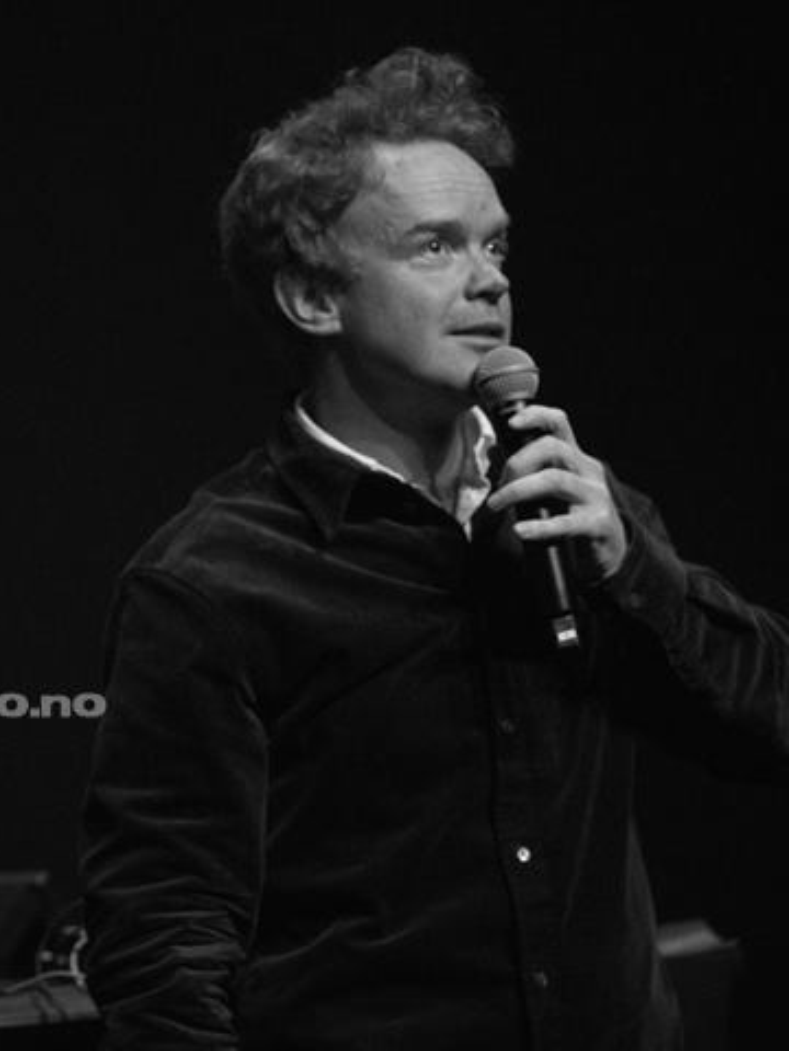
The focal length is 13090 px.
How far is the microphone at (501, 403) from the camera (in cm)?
1010.0
